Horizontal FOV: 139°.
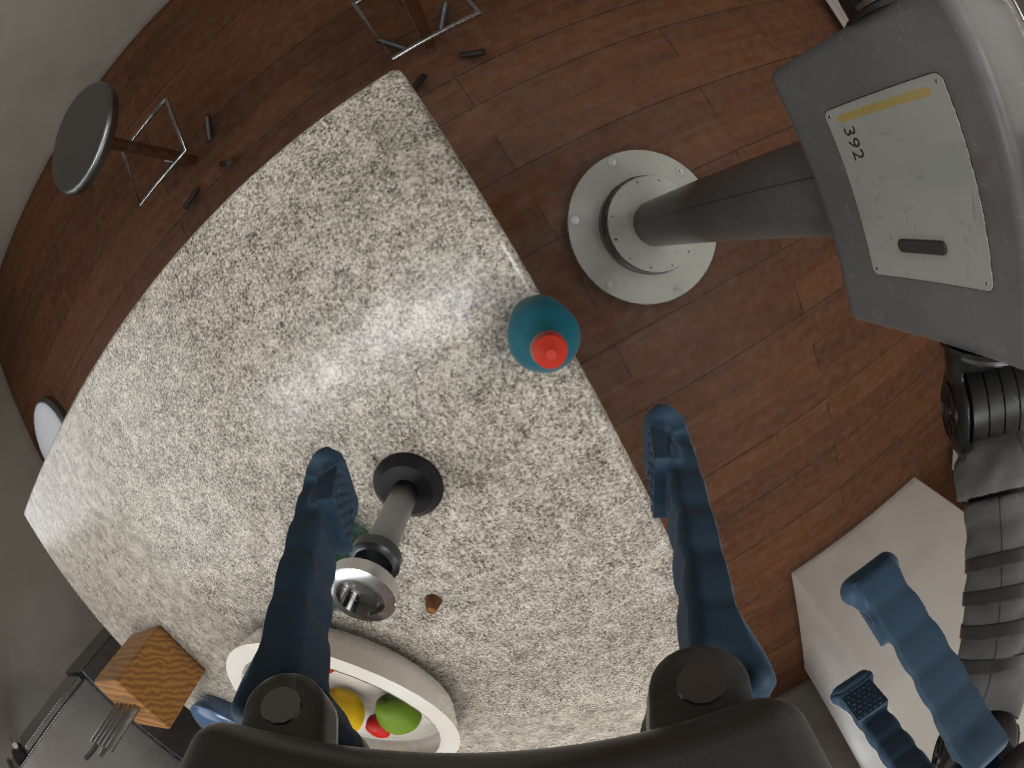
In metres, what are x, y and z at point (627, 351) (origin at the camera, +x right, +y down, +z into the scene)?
(0.414, -0.116, 1.469)

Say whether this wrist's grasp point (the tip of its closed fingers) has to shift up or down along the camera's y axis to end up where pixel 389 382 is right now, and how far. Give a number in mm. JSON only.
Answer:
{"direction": "up", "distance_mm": 34}

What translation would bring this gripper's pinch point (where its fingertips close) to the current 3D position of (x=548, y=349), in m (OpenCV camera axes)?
(0.036, -0.060, 0.158)

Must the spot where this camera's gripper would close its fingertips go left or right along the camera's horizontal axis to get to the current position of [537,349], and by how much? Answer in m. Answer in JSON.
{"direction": "right", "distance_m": 0.028}

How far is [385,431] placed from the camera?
0.535 m

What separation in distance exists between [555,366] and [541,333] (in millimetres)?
30

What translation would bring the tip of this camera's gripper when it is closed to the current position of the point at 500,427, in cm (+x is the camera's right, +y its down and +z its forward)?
(-0.7, 2.3, 35.8)

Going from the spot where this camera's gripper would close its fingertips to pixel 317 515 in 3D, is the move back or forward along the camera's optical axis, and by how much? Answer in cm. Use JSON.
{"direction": "back", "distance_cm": 4.4}

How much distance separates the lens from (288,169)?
1.437 feet

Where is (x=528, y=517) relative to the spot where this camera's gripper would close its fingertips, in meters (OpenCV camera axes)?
(0.030, 0.155, 0.396)

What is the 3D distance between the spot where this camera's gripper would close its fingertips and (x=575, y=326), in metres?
0.251

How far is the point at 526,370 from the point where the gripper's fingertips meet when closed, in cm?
34.2

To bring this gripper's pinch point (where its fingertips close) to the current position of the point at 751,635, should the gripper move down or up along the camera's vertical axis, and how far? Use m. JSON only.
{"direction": "down", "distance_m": 0.016}

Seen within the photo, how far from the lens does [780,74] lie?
0.999ft

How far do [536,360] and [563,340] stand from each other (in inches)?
1.09

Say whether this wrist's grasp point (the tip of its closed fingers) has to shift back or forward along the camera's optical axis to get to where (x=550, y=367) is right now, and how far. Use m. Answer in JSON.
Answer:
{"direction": "forward", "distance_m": 0.170}

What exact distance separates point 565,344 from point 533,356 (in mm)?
28

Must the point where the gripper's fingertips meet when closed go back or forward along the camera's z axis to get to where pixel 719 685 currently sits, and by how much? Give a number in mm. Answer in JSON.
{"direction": "back", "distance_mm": 122}

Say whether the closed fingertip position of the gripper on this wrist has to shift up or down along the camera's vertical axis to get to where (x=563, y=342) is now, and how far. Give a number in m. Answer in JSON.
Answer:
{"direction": "up", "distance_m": 0.066}

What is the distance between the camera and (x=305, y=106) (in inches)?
47.56
